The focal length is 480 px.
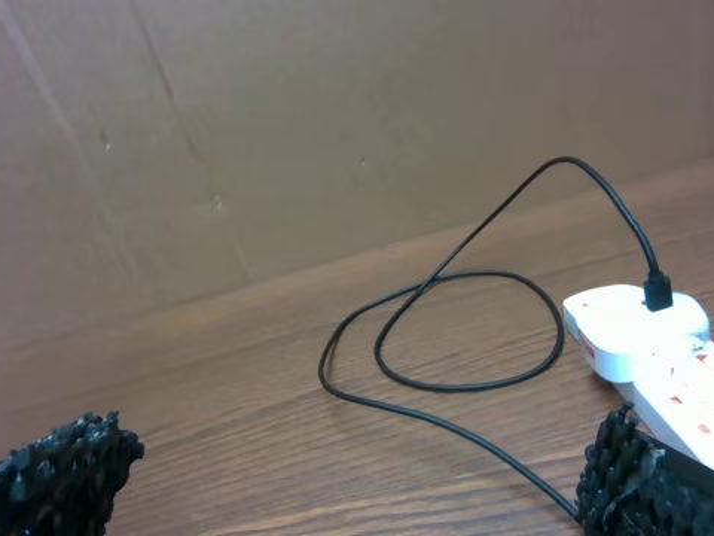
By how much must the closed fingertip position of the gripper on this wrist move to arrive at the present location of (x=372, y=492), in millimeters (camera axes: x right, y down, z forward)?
(10, 109, 214)

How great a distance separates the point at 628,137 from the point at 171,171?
56.5 cm

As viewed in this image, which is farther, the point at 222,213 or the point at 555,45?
the point at 222,213

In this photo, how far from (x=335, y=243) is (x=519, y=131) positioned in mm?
268

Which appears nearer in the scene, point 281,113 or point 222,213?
point 281,113

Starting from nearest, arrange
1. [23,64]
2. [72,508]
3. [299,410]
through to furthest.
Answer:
[72,508], [299,410], [23,64]

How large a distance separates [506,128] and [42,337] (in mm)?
691

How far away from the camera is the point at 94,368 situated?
1.874ft

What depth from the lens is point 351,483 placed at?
0.319 meters

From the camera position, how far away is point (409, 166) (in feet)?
1.960

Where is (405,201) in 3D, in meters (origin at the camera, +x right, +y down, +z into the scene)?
(0.062, -0.085, 0.616)

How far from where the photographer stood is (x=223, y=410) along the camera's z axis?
430 millimetres

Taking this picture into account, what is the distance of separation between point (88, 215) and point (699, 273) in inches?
26.39

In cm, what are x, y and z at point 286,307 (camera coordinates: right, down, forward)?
(-8.2, 4.6, 56.8)

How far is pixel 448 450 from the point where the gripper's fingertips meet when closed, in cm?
25.0

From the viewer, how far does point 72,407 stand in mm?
508

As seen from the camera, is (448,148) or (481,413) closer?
(481,413)

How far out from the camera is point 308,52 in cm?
54.1

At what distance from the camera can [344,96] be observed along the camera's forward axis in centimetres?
56.1

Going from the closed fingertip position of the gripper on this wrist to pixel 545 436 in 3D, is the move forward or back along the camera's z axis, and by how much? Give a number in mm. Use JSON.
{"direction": "forward", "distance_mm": 213}

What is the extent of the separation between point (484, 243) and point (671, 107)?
0.283m

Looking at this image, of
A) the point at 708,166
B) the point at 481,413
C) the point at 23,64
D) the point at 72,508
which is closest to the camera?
the point at 72,508

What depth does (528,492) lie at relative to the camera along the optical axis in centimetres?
27.8

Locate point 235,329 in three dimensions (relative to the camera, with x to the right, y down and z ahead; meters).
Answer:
(-0.139, 0.071, 0.556)

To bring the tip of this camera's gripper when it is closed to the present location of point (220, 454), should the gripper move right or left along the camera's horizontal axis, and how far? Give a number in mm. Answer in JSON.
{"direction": "left", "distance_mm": 108}

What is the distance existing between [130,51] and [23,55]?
119 millimetres

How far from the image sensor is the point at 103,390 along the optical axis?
1.706 ft
